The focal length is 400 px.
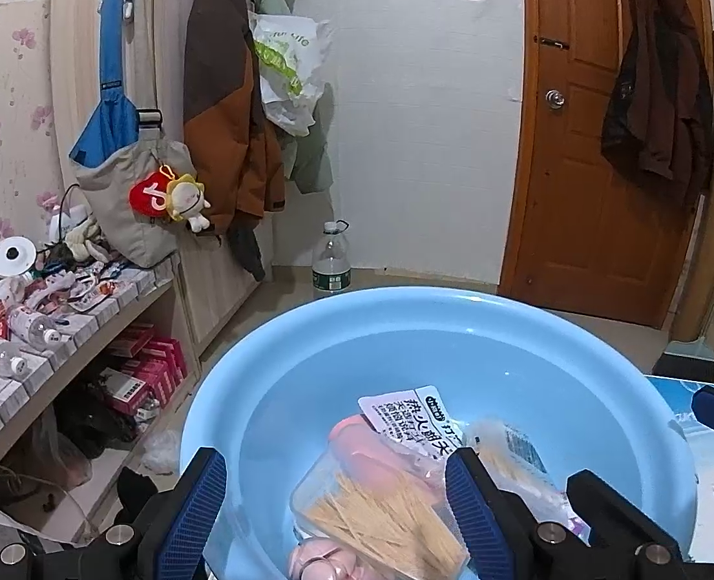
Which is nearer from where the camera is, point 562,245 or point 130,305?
point 130,305

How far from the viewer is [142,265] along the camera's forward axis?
34.36 inches

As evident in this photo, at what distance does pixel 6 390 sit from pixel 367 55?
59.61 inches

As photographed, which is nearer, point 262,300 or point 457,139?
point 457,139

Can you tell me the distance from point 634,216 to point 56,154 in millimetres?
2121

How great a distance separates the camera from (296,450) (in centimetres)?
23.0

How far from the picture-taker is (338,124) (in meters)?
1.48

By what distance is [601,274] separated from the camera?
4.965ft

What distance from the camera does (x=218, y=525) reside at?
0.11 metres

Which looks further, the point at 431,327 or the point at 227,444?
the point at 431,327

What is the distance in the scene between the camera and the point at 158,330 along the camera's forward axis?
1.06 meters

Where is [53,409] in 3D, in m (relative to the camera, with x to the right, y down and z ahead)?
(-0.682, 0.242, 0.673)

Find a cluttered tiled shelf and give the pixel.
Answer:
(18, 393)

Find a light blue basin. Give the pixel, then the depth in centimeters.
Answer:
(628, 390), 19.5 centimeters

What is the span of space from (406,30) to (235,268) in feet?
3.61

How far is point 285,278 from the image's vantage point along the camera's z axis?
1.78m

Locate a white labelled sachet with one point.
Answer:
[418,420]

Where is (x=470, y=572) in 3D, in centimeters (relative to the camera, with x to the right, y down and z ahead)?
(6.7, 15.5, 17.5)

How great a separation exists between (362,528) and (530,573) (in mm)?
131

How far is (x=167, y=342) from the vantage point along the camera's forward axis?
41.20 inches

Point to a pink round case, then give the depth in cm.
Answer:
[337, 578], 12.1 cm

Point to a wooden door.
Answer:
[596,170]
